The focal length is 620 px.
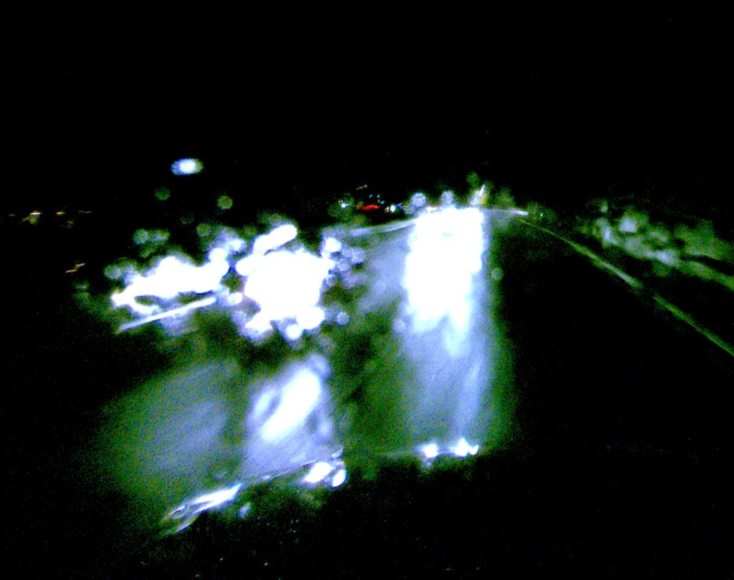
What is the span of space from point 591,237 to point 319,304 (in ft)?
56.0

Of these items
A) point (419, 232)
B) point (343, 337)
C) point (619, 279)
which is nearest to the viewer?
point (343, 337)

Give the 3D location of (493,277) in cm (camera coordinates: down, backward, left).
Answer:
(-20, -1278, -257)

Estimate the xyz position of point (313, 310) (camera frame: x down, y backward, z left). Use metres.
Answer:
(0.24, -8.51, 0.64)

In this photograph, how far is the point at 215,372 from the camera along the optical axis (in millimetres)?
8573

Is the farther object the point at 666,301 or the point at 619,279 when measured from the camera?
the point at 619,279

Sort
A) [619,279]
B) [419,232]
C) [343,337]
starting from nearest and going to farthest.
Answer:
[343,337], [619,279], [419,232]

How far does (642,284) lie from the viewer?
34.2ft

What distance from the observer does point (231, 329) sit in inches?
335

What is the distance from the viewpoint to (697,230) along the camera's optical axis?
1002cm

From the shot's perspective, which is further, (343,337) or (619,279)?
(619,279)

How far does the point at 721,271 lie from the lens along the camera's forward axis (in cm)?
884

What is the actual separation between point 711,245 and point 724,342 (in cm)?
396

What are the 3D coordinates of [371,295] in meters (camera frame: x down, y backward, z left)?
(0.10, -10.46, -0.10)

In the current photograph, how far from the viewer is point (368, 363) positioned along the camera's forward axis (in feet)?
21.3

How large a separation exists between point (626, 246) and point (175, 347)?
13316 millimetres

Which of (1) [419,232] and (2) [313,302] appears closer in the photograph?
(2) [313,302]

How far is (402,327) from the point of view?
8.01 meters

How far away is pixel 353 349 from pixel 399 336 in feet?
2.28

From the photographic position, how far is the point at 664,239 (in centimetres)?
1202

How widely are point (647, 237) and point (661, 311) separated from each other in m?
7.08

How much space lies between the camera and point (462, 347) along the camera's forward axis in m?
6.95

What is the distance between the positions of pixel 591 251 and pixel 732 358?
42.2ft
